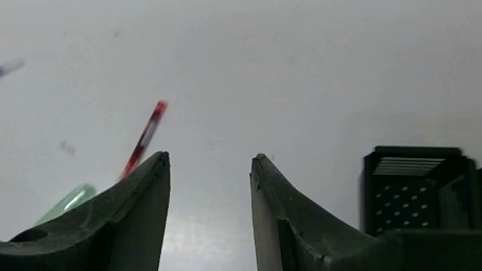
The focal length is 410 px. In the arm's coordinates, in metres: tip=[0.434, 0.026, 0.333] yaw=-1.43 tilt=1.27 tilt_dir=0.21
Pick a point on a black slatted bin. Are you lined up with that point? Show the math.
Black slatted bin: at (417, 187)
Where the gripper would land if lowered straight down: (283, 238)
Gap right in the picture: about 0.139 m
Gap up in the picture: about 0.047 m
Picture right, in the arm's axes = (cos(yaw), sin(yaw)) = (cos(-1.43), sin(-1.43)) = (0.140, -0.990)
Picture up, in the arm's axes = (-sin(yaw), cos(yaw)) = (0.990, 0.140)
Move = gap right * picture right + gap up * picture up = 0.139 * (0.140, -0.990) + 0.047 * (0.990, 0.140) = (0.066, -0.131) m
Target = tip + move = (0.434, 0.026) + (0.066, -0.131) = (0.500, -0.105) m
Length of the move = sqrt(0.066^2 + (-0.131)^2) = 0.147 m
Lined up (within 0.02 m)? 0.147 >= 0.02, so no
